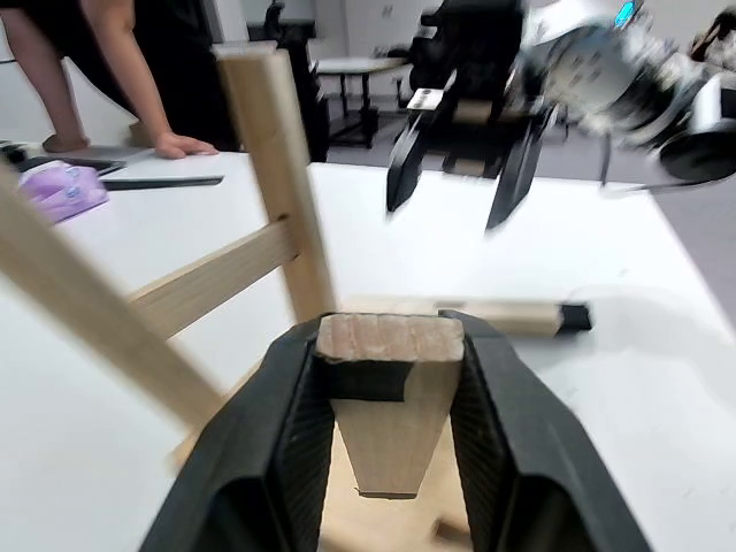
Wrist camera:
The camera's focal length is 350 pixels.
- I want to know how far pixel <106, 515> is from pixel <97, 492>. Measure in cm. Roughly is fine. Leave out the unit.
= 2
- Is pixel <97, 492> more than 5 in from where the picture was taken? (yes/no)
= Yes.
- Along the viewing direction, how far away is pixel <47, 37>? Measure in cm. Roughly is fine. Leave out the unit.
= 83
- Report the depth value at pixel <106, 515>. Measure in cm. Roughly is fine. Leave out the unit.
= 21
